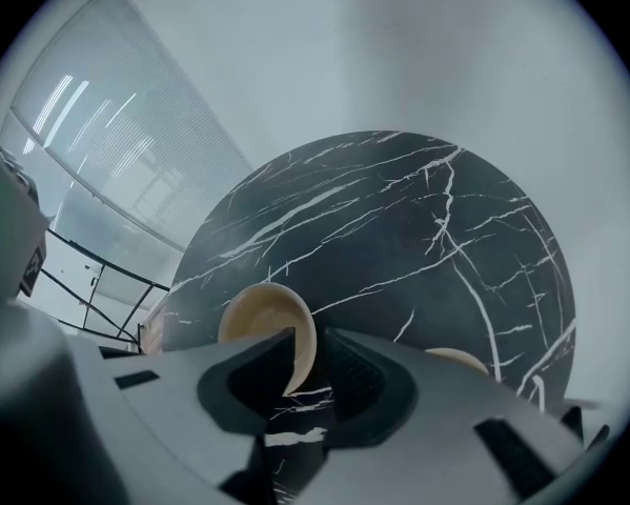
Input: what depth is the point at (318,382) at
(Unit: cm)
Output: Around 15.5 cm
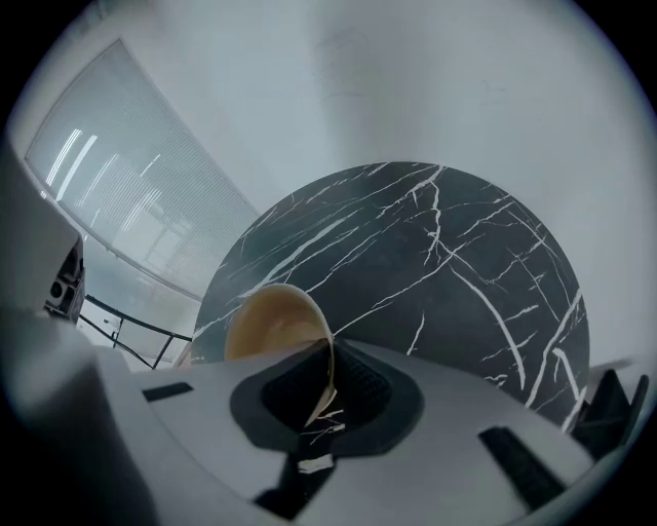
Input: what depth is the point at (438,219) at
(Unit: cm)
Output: Around 22.9 cm
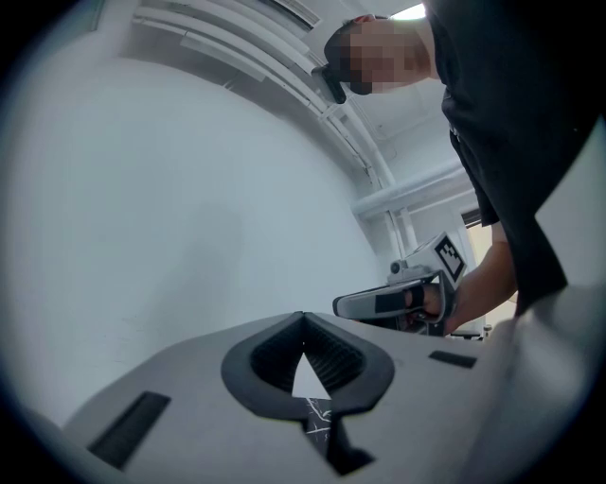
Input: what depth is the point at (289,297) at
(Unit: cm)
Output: Around 71.8 cm
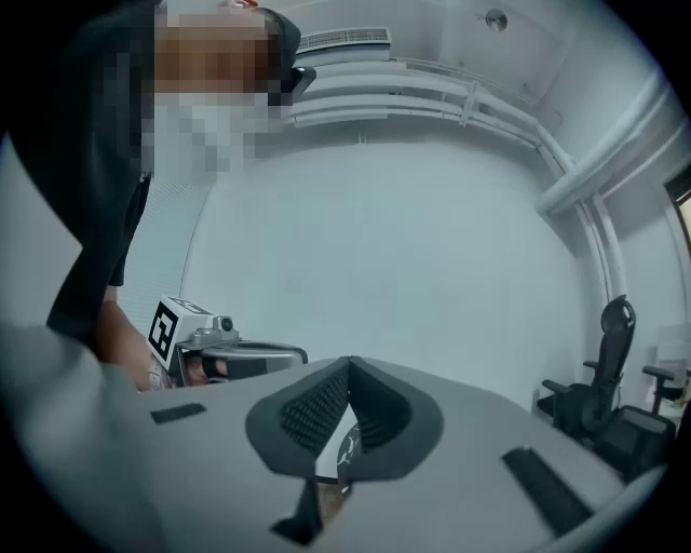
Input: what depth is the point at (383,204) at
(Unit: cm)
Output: Around 107.1 cm
